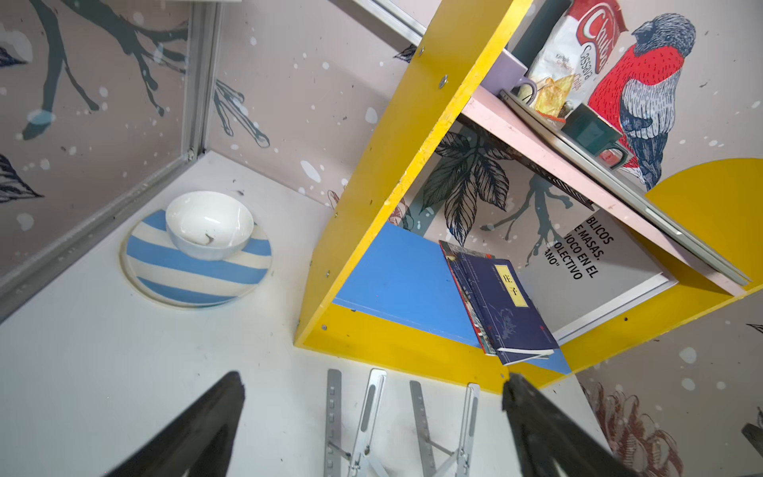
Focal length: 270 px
lateral correction for the silver folding stand @ (462, 456) (inches): 4.5 right
the striped plate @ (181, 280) offset left or right of the gripper (inches): 11.5 left
up-down alignment to the silver folding stand @ (462, 456), tool frame (inches): 12.6 down
gripper advance to level with the striped plate (inches): 10.5
end effector approach offset of the silver folding stand @ (462, 456) (inches): 5.1
